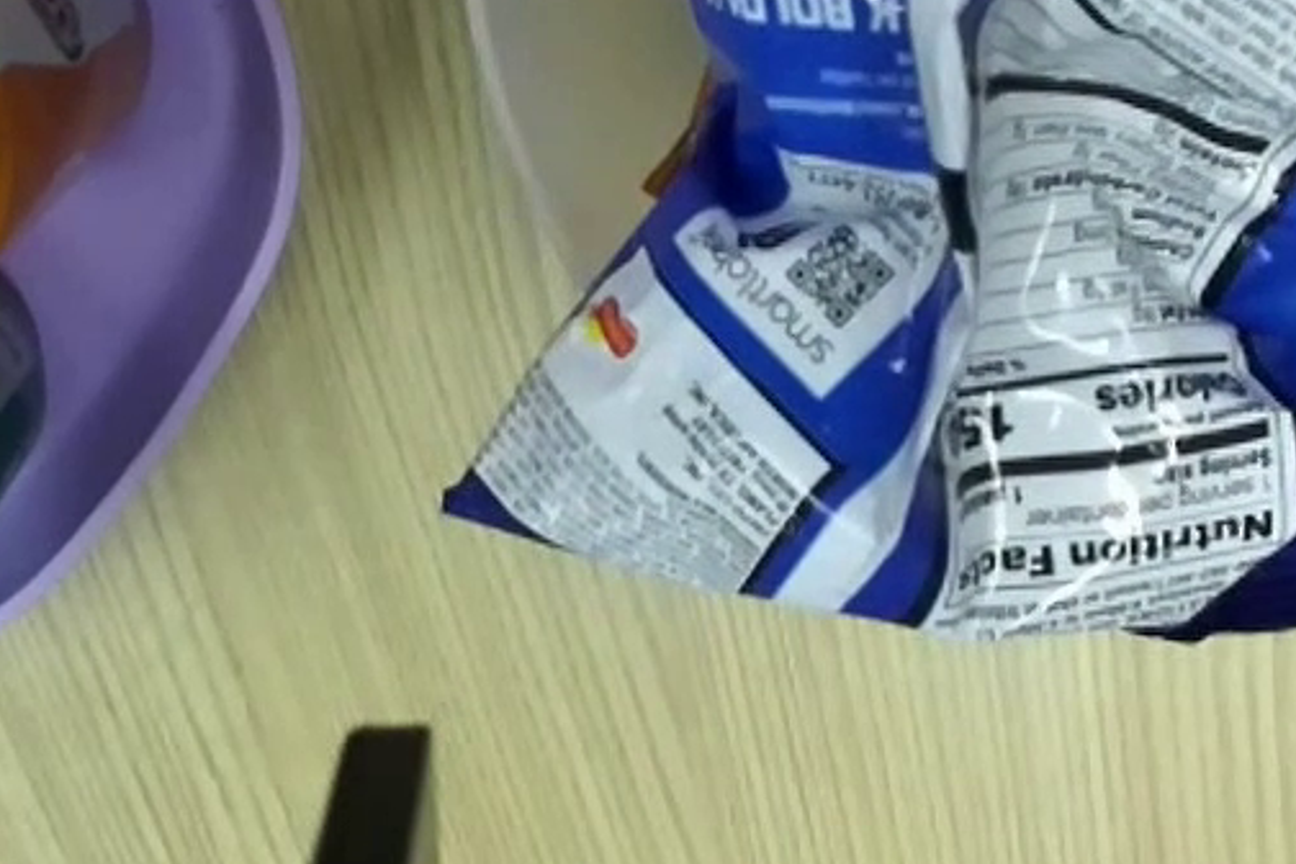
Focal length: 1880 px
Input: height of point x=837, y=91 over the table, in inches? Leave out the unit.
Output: 4.4
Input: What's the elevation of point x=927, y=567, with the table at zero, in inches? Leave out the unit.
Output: 5.0
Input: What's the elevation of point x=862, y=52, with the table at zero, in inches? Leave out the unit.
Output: 4.5
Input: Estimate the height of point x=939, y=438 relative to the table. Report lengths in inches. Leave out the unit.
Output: 4.9
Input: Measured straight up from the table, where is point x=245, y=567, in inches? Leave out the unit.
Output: 0.0
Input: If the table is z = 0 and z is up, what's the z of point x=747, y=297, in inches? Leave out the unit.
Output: 4.4
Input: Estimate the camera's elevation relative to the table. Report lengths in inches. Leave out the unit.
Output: 13.6
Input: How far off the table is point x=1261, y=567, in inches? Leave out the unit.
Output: 4.8
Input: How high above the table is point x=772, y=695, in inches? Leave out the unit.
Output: 0.0
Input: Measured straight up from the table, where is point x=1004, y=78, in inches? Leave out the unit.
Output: 4.5
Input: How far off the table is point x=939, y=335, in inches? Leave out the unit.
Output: 4.7
